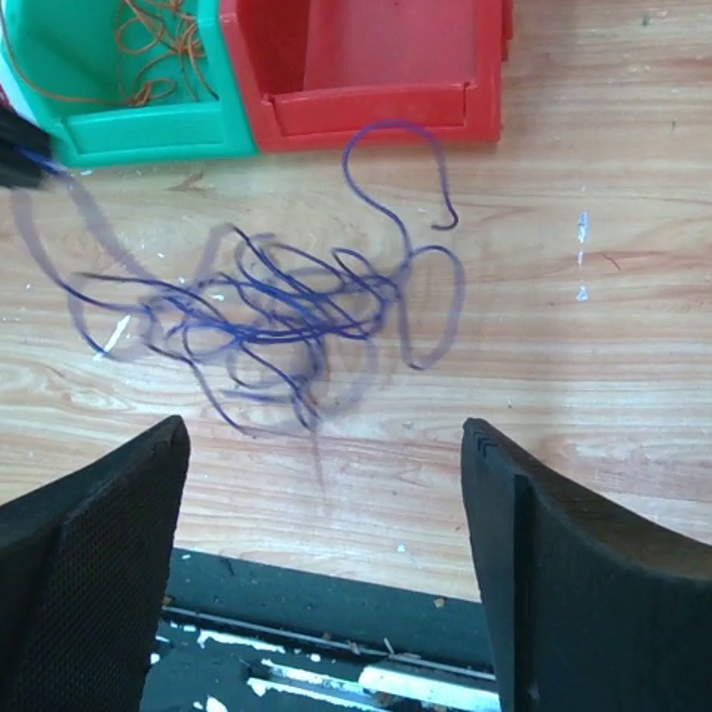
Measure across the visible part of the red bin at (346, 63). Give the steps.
Physical size: about 11.9 cm
Edges: (236, 76), (500, 76)
Size in pixels = 500 - 236 = 264 px
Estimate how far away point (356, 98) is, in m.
0.292
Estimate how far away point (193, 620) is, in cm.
34.2
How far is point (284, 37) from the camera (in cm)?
32.1
